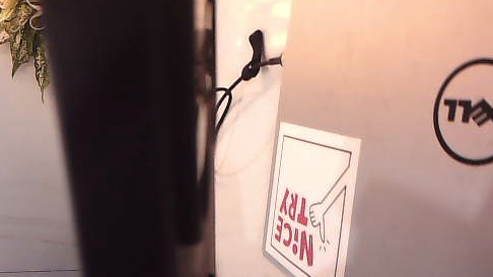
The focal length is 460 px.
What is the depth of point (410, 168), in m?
0.198
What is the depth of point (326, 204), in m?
0.256
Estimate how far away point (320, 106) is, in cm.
27.0
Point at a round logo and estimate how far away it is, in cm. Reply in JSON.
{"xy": [480, 105], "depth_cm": 16.9}
